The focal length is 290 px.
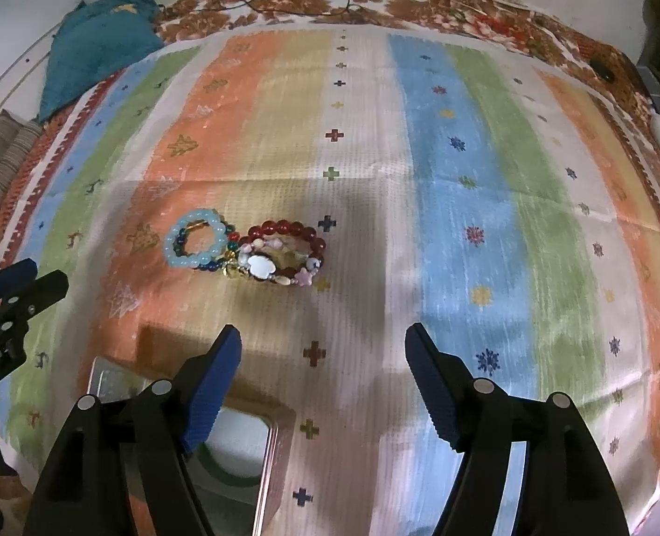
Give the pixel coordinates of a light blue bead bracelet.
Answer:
(195, 243)

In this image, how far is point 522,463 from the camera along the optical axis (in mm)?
156

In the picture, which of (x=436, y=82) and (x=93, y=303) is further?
(x=436, y=82)

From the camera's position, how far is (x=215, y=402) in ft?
0.278

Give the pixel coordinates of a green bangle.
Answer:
[222, 472]

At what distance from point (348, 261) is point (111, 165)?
1.171 feet

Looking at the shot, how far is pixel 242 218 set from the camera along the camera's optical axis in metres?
0.259

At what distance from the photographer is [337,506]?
0.504 ft

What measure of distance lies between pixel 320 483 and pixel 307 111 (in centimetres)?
37.6

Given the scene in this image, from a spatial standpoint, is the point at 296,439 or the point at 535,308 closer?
the point at 296,439

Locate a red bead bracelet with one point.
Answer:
(287, 253)

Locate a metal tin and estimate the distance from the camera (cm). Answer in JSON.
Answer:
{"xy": [272, 458], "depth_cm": 17.5}

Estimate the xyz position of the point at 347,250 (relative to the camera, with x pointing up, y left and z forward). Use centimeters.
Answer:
(1.5, -1.4, 23.9)

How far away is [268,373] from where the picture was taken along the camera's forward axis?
7.98 inches

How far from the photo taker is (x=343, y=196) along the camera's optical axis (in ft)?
0.852

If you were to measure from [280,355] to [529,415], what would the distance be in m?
0.175

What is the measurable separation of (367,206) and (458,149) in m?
0.137

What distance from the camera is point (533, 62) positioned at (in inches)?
15.61

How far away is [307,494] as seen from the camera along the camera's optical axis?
6.31 inches

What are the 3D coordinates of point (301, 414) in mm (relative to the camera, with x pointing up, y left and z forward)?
(-107, 21, 189)

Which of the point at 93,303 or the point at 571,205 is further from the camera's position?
the point at 571,205
